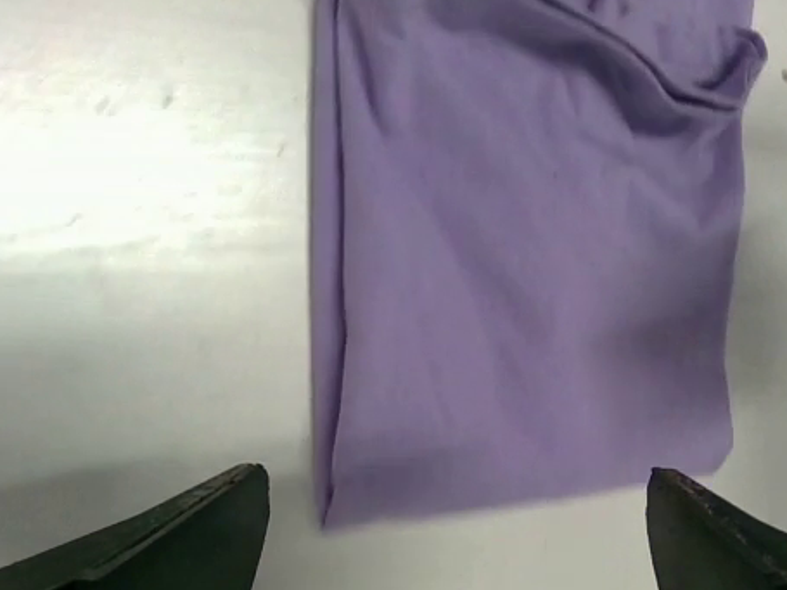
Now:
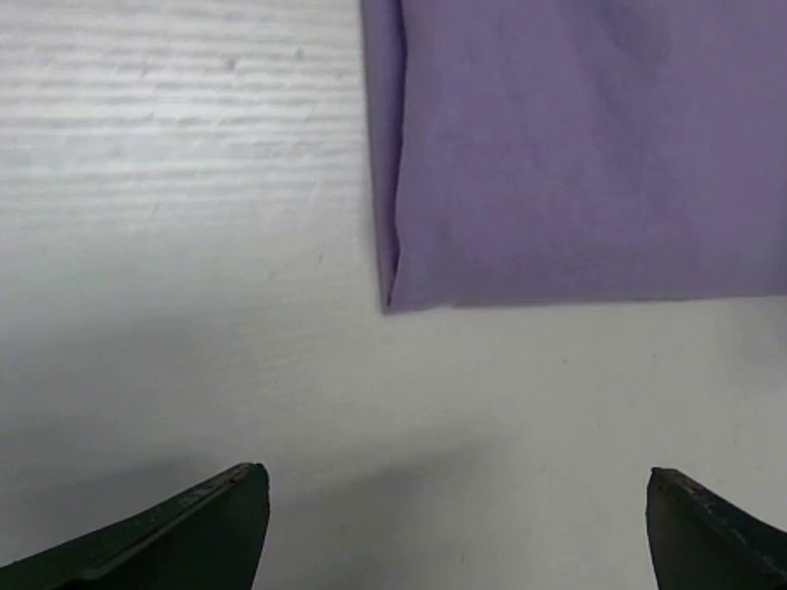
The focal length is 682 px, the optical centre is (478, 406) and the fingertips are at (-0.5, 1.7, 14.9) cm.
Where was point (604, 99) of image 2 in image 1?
[504, 367]
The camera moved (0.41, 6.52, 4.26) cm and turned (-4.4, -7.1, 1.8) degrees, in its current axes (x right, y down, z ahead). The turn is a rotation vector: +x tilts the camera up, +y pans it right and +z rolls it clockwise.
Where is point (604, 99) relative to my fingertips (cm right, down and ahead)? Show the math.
Same point in image 1: (504, 367)
Lens distortion: small
Without the rotation = (504, 367) rotated by (4.4, 7.1, -1.8) degrees = (588, 311)
Disparity in y = 311 - 99 = 212 px
Pixels from centre = 311 - 406 = -95 px
Depth = (focal length * move down - pixels from centre * move ahead) / disparity = (682 * 6.52 - (-95) * 4.26) / 212 = (4446.64 - (-404.7)) / 212 = 4851.34 / 212 = 22.9 cm
Right of the camera = (x - centre x) * depth / focal length = (604 - 478) * 22.9 / 682 = 4.2 cm
Down from the camera = (y - centre y) * depth / focal length = (99 - 406) * 22.9 / 682 = -10.3 cm
From the fingertips = (right, down, depth) - fingertips = (4.2, -10.3, 22.9) - (-0.5, 1.7, 14.9) = (4.7, -12.0, 8.0) cm
If I closed now, would that point be between the fingertips? no
